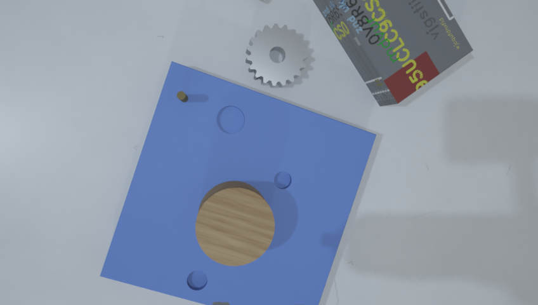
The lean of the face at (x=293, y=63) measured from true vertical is 90 degrees.
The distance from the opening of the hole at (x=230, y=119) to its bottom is 3 mm.
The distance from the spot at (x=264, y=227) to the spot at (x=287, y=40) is 116 mm.
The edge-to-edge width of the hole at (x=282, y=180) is 11 mm.
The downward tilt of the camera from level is 82 degrees.
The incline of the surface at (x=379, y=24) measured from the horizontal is 0 degrees.
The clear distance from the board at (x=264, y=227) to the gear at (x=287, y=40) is 8 mm.
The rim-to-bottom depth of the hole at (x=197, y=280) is 4 mm.
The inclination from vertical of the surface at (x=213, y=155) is 90 degrees.
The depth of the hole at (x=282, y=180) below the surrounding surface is 4 mm.
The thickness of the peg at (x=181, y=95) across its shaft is 5 mm.
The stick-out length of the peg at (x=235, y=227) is 29 mm.
